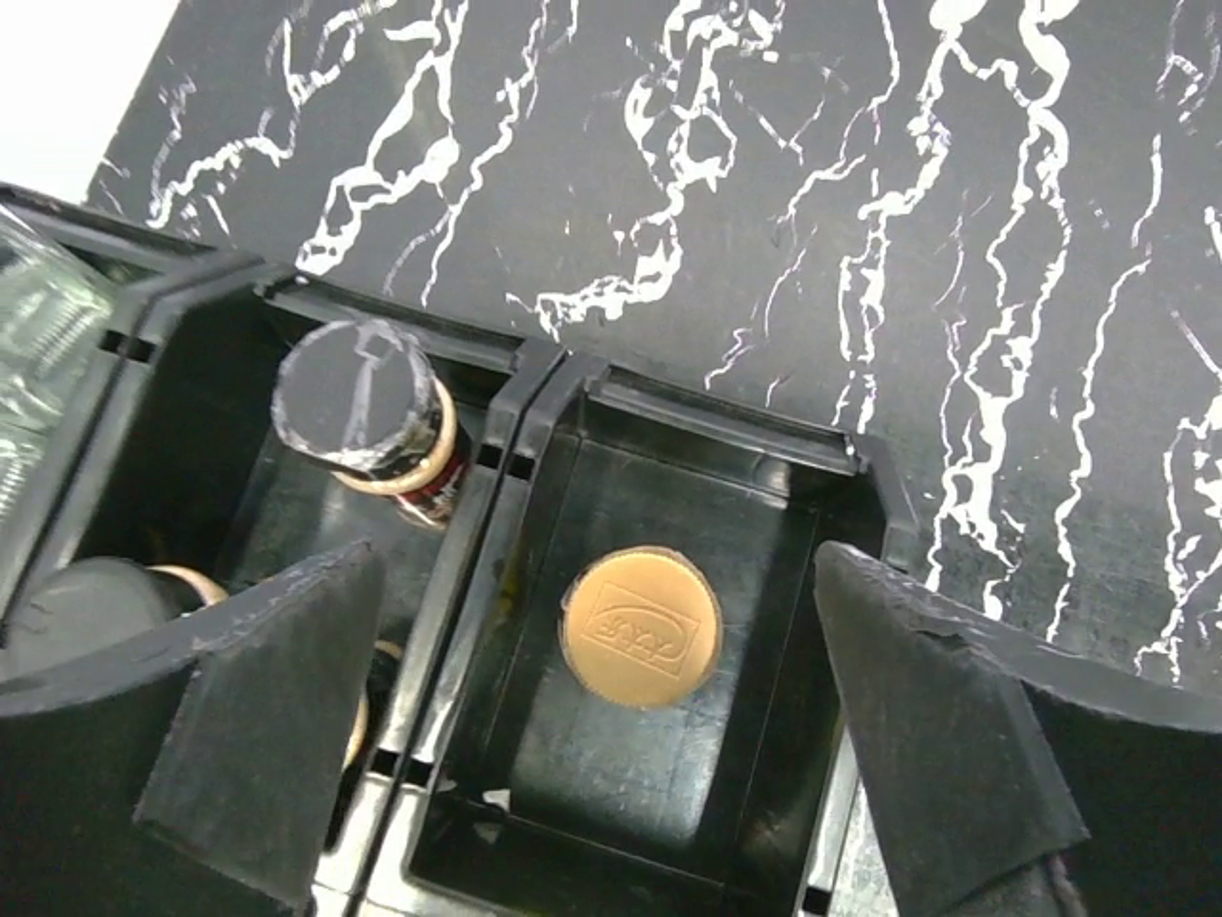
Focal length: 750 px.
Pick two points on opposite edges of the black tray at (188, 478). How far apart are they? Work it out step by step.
Physical size ≈ 12.0 cm
Opposite edges: (95, 433), (466, 582)
Size in pixels = sqrt((466 - 95)^2 + (582 - 433)^2) = 400 px
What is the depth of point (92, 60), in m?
0.329
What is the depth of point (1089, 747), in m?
0.067
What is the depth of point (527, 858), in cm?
24.0
